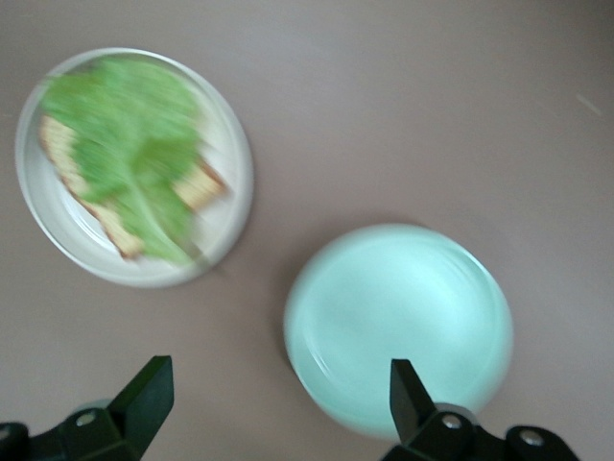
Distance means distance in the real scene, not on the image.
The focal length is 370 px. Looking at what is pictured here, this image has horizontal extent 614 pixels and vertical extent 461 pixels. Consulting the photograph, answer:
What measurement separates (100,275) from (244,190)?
0.153 metres

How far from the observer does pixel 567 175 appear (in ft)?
1.094

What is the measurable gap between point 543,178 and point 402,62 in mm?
165

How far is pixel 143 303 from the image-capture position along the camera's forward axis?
1.217 ft

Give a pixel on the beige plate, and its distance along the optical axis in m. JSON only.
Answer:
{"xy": [238, 183], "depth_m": 0.324}

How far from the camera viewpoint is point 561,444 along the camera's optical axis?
0.095 m

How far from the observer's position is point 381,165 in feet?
1.101

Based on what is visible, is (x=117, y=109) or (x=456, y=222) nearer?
(x=117, y=109)

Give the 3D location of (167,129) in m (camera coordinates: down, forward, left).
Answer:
(-0.084, 0.301, 0.116)

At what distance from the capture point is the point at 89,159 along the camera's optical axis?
30.0cm

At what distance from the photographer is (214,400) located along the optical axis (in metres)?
0.389

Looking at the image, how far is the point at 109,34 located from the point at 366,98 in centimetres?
23.1

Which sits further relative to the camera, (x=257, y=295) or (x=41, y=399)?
(x=41, y=399)

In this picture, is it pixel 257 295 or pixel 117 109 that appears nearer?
pixel 117 109

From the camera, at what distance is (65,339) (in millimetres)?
382

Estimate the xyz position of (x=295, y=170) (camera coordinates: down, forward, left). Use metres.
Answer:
(-0.056, 0.339, 0.012)

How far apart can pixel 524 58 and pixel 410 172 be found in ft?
0.444

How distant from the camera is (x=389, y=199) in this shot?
341 mm

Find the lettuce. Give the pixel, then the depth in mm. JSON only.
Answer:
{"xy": [124, 134], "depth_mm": 294}
